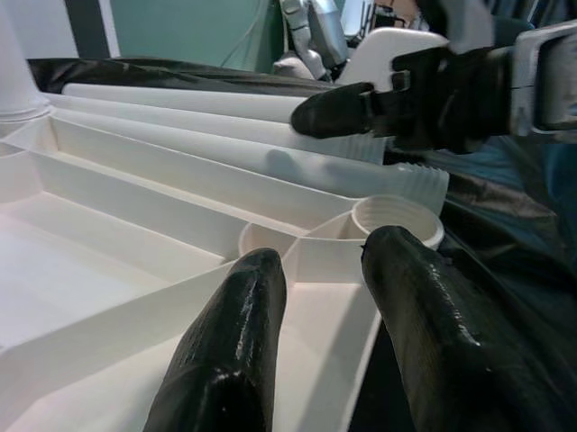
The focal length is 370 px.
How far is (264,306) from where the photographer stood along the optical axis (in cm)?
7.3

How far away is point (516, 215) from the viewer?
11.57 inches

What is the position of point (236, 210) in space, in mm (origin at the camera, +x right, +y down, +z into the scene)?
(-43, -5, 284)

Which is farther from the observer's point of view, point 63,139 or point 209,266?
point 63,139

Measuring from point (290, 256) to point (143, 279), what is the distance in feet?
0.288

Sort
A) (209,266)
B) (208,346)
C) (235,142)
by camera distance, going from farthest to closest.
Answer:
(235,142) > (209,266) > (208,346)

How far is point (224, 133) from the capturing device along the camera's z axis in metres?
0.320

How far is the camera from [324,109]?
0.252m

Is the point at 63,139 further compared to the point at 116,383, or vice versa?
the point at 63,139

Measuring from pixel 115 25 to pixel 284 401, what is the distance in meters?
0.881

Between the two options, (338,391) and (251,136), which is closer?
(338,391)

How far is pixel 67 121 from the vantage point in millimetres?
330

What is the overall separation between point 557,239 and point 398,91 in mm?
176

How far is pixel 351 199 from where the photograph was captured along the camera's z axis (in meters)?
0.247

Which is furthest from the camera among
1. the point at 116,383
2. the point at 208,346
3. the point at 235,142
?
the point at 235,142

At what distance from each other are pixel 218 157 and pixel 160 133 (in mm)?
65

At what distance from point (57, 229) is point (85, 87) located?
258mm

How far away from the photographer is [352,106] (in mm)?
232

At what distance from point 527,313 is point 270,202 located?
0.178 m

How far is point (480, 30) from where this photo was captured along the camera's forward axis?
0.612ft

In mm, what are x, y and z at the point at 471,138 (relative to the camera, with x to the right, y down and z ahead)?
(98, -43, 199)

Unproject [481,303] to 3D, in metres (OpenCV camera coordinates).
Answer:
(0.035, 0.016, 0.067)

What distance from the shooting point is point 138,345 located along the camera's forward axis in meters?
0.167
